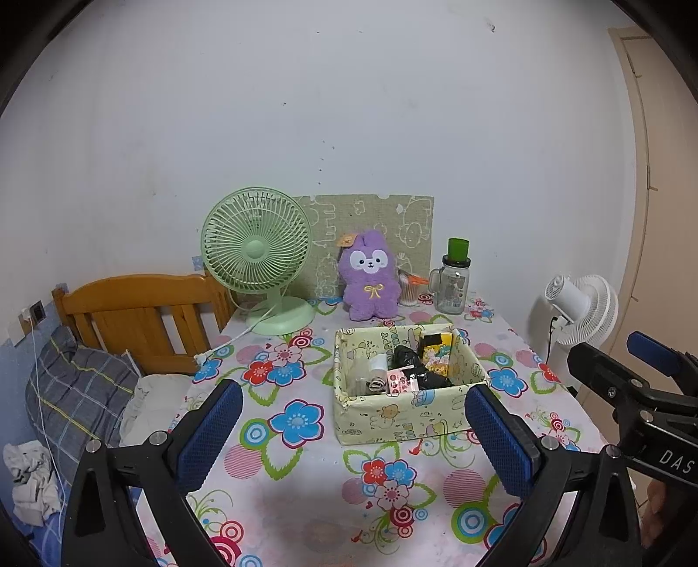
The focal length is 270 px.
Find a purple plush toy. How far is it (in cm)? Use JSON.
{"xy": [370, 279], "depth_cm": 62.1}
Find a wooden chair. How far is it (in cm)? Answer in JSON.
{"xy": [140, 314], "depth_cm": 69.2}
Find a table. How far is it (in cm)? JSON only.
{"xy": [306, 480], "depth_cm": 28.0}
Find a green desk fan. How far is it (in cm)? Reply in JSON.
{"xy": [258, 257], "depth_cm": 46.5}
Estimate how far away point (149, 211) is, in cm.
59.0
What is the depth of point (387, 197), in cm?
65.4
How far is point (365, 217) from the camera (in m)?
0.67
